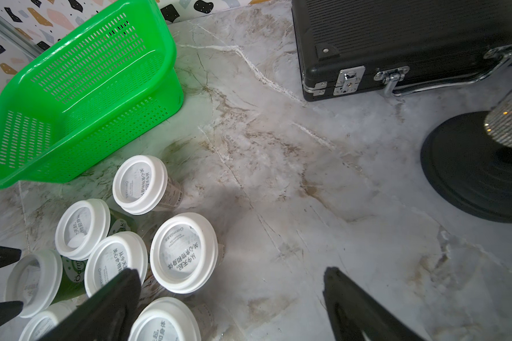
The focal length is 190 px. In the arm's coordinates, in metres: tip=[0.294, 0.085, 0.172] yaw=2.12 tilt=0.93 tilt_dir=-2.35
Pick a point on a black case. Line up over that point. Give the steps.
Black case: at (440, 36)
Where the gripper would land: (272, 268)
Offset right in the picture ≈ 0.201 m
Offset up in the picture ≈ 0.209 m
Picture right, in the arm's axes = (cos(yaw), sin(yaw)) = (cos(2.12), sin(2.12)) = (-0.522, 0.853)
Picture up, in the arm's axes = (-sin(yaw), cos(yaw)) = (-0.853, -0.522)
Move = offset right * picture right + offset up * picture up = 0.201 * (-0.522, 0.853) + 0.209 * (-0.853, -0.522) = (-0.283, 0.062) m
Target = tip + move = (0.294, 0.085) + (-0.283, 0.062) = (0.011, 0.147) m
Length of the move = sqrt((-0.283)^2 + 0.062^2) = 0.290 m
Lined up before the move (within 0.02 m)? 0.290 >= 0.02, so no
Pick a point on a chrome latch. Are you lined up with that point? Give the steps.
Chrome latch: at (349, 77)
Where the gripper would land: (272, 268)
Offset right in the picture ≈ 0.117 m
Offset up in the picture ≈ 0.198 m
Picture right, in the arm's axes = (cos(yaw), sin(yaw)) = (cos(2.12), sin(2.12)) = (-0.522, 0.853)
Picture up, in the arm's axes = (-sin(yaw), cos(yaw)) = (-0.853, -0.522)
Move = offset right * picture right + offset up * picture up = 0.117 * (-0.522, 0.853) + 0.198 * (-0.853, -0.522) = (-0.230, -0.004) m
Target = tip + move = (0.294, 0.085) + (-0.230, -0.004) = (0.064, 0.081) m
Length of the move = sqrt((-0.230)^2 + (-0.004)^2) = 0.230 m
Lined up (within 0.02 m)? 0.230 >= 0.02, so no
